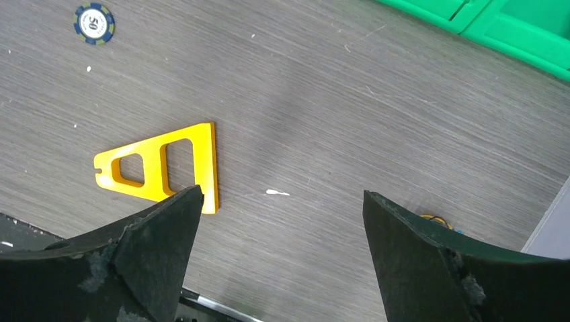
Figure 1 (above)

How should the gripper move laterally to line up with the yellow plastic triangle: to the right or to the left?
left
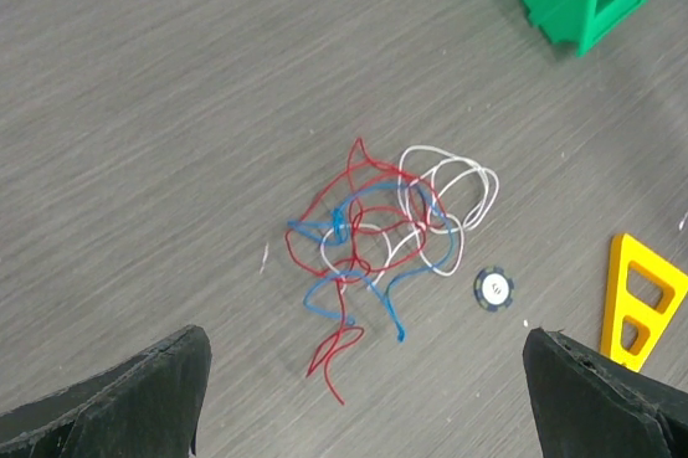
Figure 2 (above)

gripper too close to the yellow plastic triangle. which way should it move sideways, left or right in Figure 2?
left
